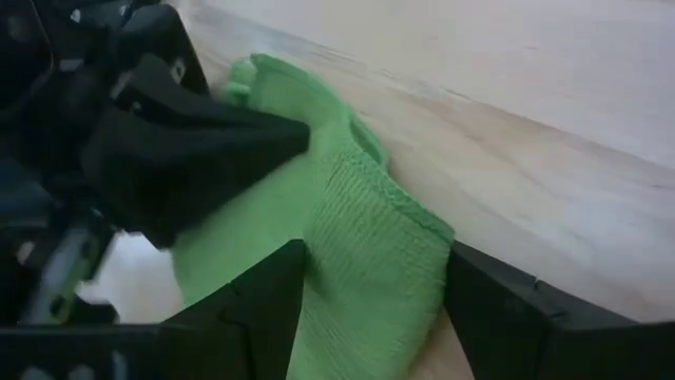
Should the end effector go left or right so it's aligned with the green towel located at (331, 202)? left
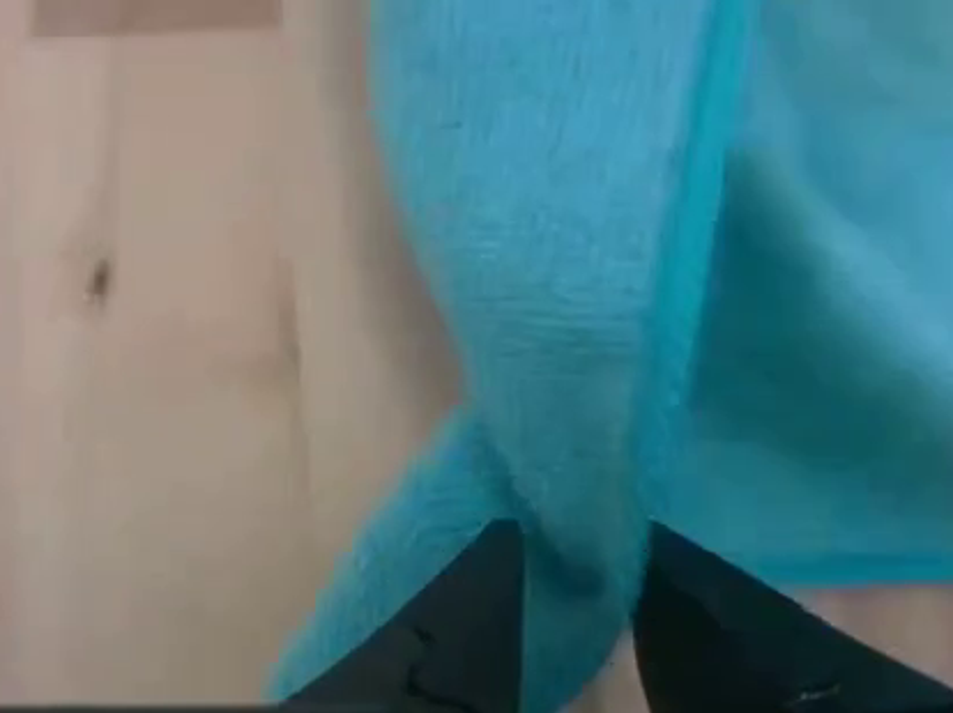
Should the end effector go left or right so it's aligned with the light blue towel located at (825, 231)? right
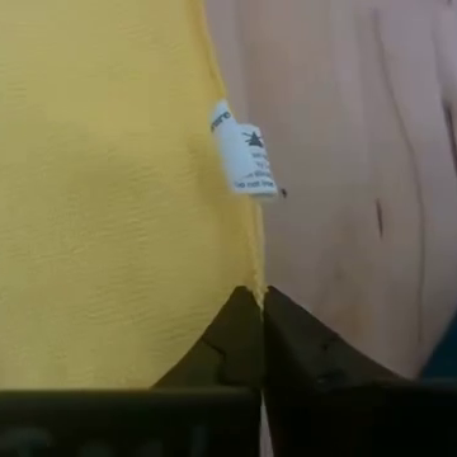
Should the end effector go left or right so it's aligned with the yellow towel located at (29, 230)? left
